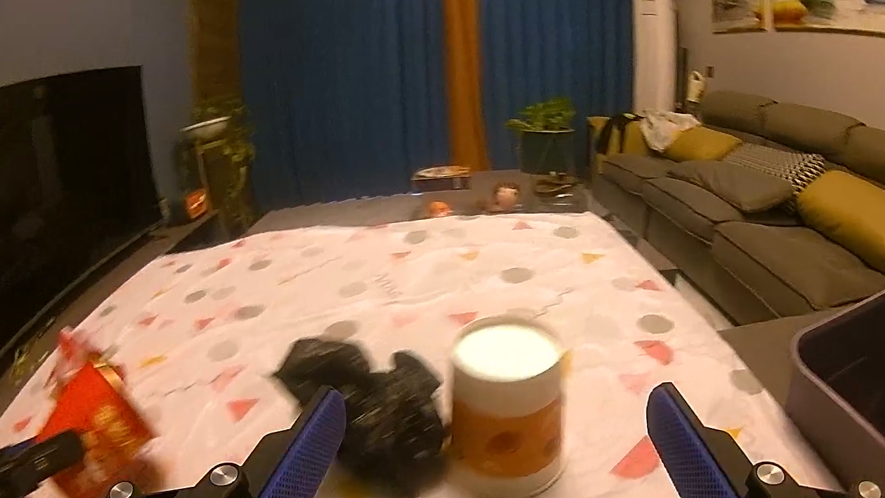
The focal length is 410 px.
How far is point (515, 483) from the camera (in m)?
0.19
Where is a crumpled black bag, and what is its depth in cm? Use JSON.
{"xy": [372, 413], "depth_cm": 18.5}
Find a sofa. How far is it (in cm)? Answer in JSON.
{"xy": [785, 266], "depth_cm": 105.7}
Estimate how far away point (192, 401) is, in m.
0.25
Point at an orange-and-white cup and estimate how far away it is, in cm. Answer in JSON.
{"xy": [507, 406], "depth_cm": 17.3}
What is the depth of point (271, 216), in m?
2.96
